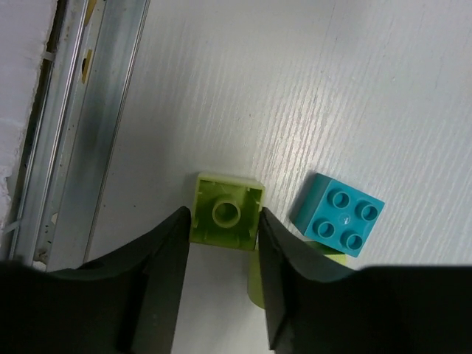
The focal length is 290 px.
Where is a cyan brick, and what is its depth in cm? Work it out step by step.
Pixel: (341, 214)
Edges: (297, 197), (370, 231)
Size in pixels = √((370 - 297)² + (231 - 197)²) = 81 px
True size ≈ 4.0 cm
Depth = focal length · true size / size in pixels = 290 · 4.0 / 81 = 14.3 cm
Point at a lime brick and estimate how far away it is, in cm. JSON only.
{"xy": [226, 211], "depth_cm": 13.7}
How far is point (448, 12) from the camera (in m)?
0.149
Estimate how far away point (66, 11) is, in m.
0.140
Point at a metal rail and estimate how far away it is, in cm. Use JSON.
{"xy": [81, 133], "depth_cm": 14.7}
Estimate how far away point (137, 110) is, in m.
0.147
